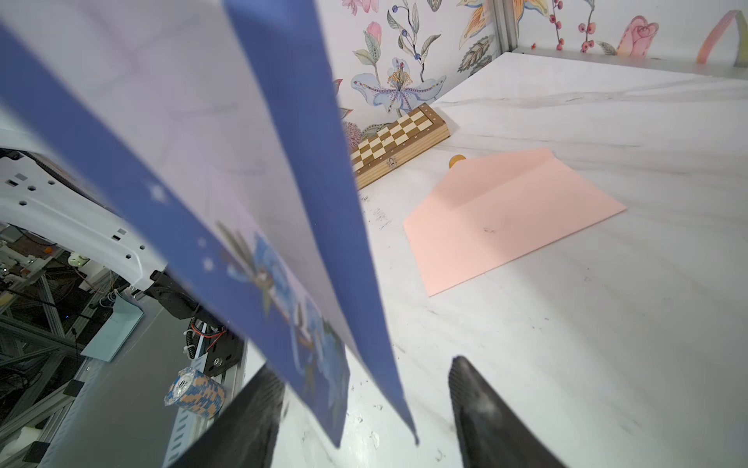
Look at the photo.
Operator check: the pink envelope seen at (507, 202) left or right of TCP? Right
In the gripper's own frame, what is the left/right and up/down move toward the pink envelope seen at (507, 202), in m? Right: 0.183m, down: 0.039m
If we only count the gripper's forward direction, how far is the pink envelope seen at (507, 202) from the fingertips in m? Approx. 0.256m
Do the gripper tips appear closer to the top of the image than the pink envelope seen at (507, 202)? No
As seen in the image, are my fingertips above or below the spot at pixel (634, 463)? Above
